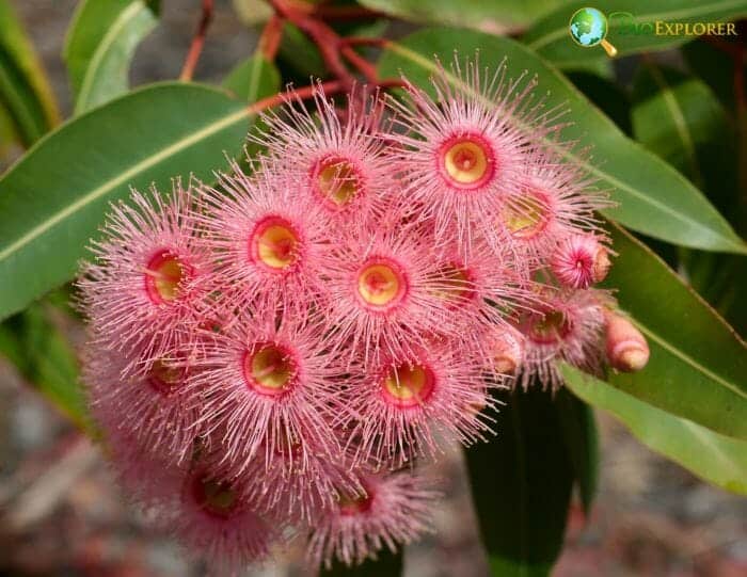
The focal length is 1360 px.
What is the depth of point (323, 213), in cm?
30.1
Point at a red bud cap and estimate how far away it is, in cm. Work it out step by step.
Location: (581, 261)
Endpoints: (552, 267), (608, 255)
Size in pixels = √((608 − 552)² + (267 − 255)²) = 57 px
Physical size ≈ 1.3 cm
Distance = focal length × physical size ÷ size in pixels = 1360 × 1.3 ÷ 57 = 31.0 cm
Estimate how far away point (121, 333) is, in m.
0.31
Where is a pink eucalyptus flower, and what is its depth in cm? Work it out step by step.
Location: (467, 147)
Endpoints: (444, 239), (485, 73)
Size in pixels = √((485 − 444)² + (239 − 73)²) = 171 px
Physical size ≈ 3.9 cm
Distance = focal length × physical size ÷ size in pixels = 1360 × 3.9 ÷ 171 = 31.0 cm
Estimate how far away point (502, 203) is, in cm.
30.4
